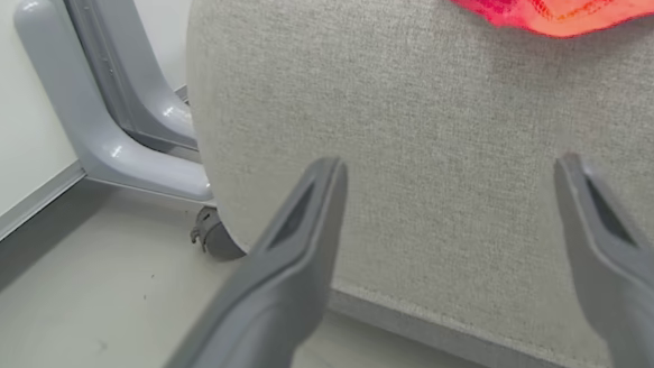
Is distance camera to the point at (247, 365) smaller than 40 mm? True or false?

false

How far is it from the point at (449, 36) over to the point at (528, 169)? [mm]

72 mm

What's the depth of the point at (127, 230) in this frame? [mm]

651 mm

does the point at (528, 169) sit further than 100 mm away from the lens
True or false?

true

Is the point at (449, 36) or the point at (208, 20) the nearer one?

the point at (449, 36)

distance from camera to the point at (468, 120)? [mm]

246 mm

What depth would a depth sensor at the camera report for the point at (30, 222)? [mm]

684 mm

